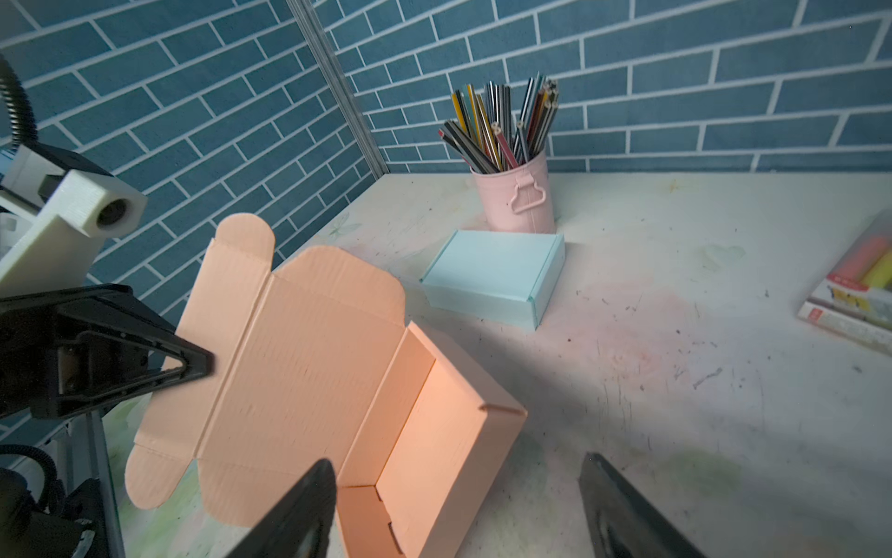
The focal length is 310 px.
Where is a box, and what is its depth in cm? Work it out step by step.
Location: (490, 275)
Opposite edges: (481, 317), (501, 232)
Span in the image = √((501 − 481)² + (317 − 232)²) = 87 px
Actual span ≈ 10.9 cm
Distance = focal length × actual span ÷ span in the image = 310 × 10.9 ÷ 87 = 38.8 cm
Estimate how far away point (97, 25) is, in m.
0.478
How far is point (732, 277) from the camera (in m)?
0.312
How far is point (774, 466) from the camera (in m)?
0.211
